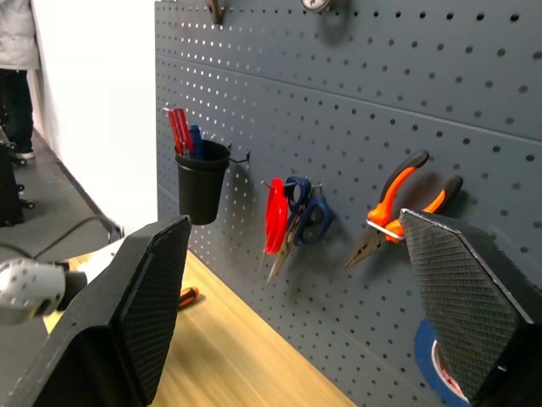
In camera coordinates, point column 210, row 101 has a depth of 575 millimeters.
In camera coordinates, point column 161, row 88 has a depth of 700 millimeters.
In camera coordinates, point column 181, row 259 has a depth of 95 millimeters.
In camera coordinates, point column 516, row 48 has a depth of 260 millimeters.
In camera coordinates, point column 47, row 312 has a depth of 391 millimeters.
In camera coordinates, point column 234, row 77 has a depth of 517 millimeters.
